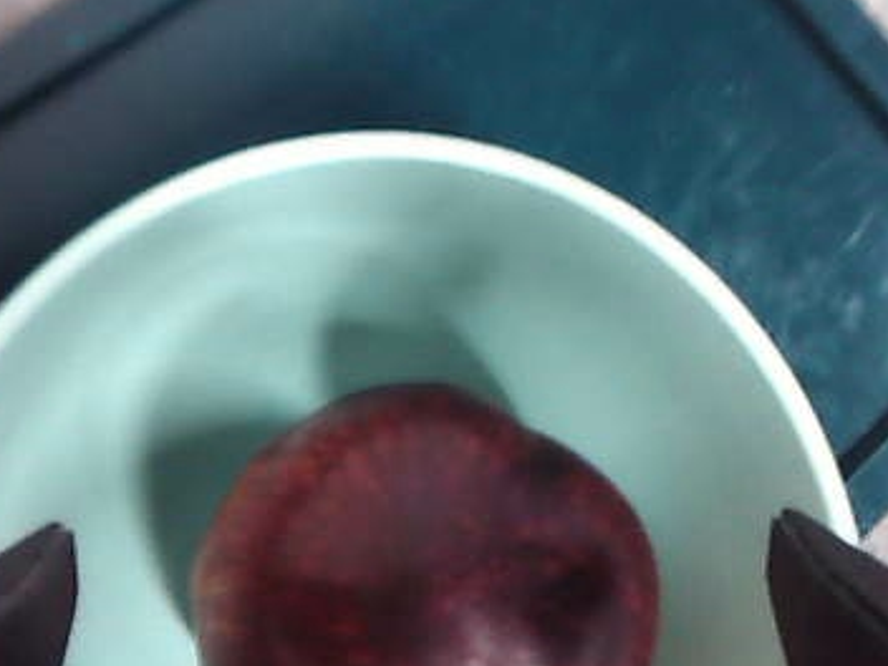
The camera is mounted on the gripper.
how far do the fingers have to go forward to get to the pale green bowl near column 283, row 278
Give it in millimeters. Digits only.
69
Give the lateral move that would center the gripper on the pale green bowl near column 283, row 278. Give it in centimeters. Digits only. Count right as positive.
-2.4
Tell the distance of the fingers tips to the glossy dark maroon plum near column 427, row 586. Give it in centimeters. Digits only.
1.8
